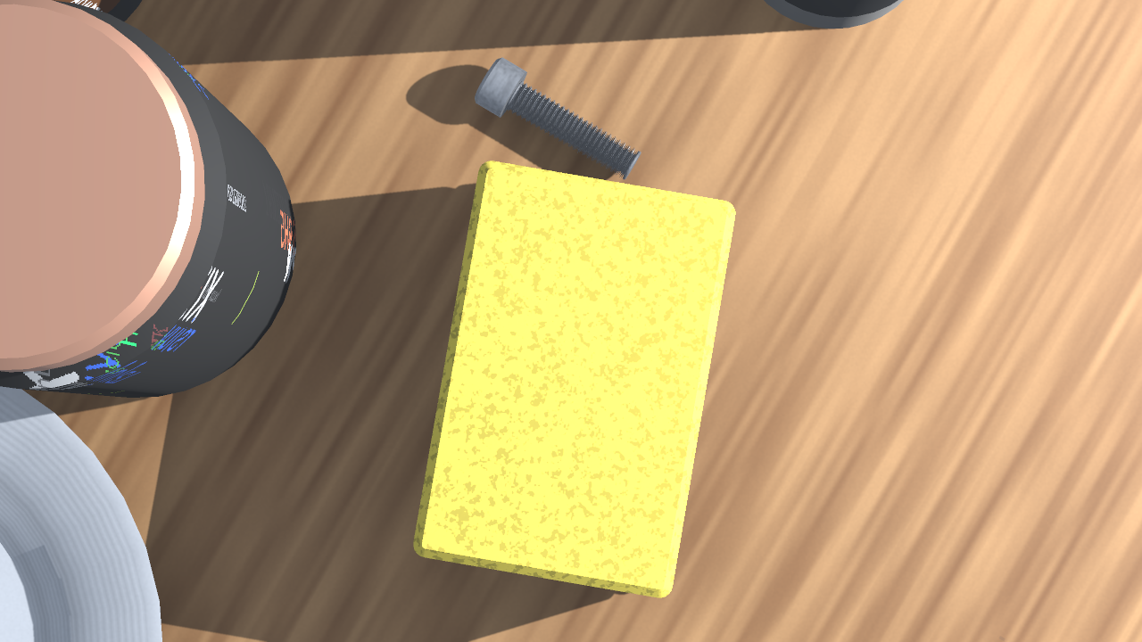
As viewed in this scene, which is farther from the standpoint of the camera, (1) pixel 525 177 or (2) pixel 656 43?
(2) pixel 656 43

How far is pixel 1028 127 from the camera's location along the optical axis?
520 mm

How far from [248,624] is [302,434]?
46mm

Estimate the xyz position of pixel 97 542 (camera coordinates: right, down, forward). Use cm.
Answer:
(-10.8, 5.1, 50.2)

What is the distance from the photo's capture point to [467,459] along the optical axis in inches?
18.74

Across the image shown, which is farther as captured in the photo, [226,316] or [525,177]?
[525,177]

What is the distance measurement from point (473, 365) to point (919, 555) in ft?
0.390

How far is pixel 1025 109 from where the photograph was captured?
521 mm

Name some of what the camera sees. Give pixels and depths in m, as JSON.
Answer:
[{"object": "sponge", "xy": [575, 379], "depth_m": 0.477}]

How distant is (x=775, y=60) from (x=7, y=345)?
0.690ft

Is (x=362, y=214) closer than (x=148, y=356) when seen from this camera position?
No

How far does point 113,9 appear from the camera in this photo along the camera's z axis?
1.665 ft

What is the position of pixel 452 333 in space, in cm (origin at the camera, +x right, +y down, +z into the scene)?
(-2.6, 0.3, 47.9)

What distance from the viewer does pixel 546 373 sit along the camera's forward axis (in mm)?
477

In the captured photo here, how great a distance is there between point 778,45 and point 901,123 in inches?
1.36

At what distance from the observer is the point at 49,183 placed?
38.9 centimetres

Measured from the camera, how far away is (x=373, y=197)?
1.704 ft

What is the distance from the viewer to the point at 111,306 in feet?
1.272
